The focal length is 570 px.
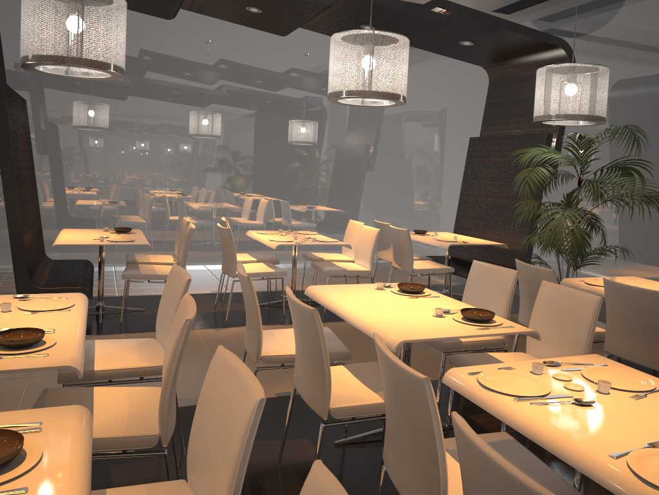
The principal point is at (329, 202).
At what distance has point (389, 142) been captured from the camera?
887 cm

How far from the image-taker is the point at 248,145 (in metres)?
8.03

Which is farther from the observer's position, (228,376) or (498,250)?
(498,250)

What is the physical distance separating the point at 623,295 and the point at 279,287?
4.32 meters

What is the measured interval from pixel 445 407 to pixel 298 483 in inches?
50.1

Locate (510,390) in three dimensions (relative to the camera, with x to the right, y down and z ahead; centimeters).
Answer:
(60, 63, 189)

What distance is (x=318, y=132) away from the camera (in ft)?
27.6

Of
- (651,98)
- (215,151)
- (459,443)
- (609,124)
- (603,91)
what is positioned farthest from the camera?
(215,151)

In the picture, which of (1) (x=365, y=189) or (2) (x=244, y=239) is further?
(1) (x=365, y=189)

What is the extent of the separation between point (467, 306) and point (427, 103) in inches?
251

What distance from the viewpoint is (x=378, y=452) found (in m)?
2.92

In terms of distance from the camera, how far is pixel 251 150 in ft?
26.5

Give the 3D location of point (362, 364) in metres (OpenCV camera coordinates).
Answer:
(0.17, 0.81, 2.84)

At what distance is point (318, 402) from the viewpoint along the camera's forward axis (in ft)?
7.77

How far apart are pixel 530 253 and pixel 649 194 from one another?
1.60 metres

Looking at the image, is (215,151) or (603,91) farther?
(215,151)

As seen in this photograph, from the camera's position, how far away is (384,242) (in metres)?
6.71

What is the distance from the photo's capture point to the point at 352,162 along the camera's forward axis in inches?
341

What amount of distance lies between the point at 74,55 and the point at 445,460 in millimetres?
3089

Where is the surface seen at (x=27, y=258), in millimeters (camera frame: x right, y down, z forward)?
(-2369, 434, 4461)

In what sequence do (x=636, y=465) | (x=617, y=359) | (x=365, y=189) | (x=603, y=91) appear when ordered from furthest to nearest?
(x=365, y=189), (x=603, y=91), (x=617, y=359), (x=636, y=465)

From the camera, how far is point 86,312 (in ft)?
8.96

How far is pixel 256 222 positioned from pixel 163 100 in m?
2.09
